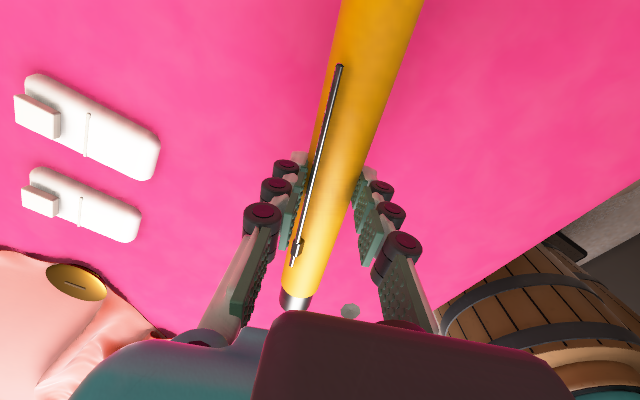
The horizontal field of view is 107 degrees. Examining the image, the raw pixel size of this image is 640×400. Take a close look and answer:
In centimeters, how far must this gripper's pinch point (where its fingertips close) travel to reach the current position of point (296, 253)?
5.7

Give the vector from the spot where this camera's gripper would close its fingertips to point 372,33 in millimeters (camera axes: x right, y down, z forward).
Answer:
(15, -62, -49)

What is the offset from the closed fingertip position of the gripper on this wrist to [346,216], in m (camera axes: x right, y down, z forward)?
(0.024, 0.028, 0.128)

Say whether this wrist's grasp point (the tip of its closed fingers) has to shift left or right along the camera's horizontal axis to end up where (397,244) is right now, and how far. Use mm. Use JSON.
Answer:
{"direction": "right", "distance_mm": 24}

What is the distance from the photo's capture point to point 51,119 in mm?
207

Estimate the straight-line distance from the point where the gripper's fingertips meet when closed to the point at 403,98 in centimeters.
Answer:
11.9

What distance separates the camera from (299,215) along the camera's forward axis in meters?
0.17

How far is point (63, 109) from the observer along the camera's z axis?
212 mm

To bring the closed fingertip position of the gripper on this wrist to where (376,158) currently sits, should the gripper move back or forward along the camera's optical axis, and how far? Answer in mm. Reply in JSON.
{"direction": "forward", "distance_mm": 89}

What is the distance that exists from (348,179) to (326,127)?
36mm

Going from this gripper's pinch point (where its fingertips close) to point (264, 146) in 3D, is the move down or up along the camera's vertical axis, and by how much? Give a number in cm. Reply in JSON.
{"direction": "up", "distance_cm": 4.5}

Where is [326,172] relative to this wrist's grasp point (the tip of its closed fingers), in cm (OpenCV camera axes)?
(-0.3, -0.8, -1.1)

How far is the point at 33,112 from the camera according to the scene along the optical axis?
0.20 m

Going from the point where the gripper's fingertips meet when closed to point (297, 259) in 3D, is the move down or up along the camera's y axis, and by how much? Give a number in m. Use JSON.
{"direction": "down", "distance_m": 0.054}

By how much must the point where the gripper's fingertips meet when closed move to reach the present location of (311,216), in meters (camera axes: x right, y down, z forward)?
(-0.012, 0.019, 0.009)

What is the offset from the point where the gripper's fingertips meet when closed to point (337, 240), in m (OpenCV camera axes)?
(0.015, 0.059, 0.148)

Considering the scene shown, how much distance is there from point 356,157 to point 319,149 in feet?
0.07

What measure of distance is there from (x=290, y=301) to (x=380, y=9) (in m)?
0.21

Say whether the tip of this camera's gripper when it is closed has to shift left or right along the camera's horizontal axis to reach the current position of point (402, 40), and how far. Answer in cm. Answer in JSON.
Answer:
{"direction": "right", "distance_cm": 3.0}

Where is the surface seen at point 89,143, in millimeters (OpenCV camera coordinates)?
(-222, -54, 229)
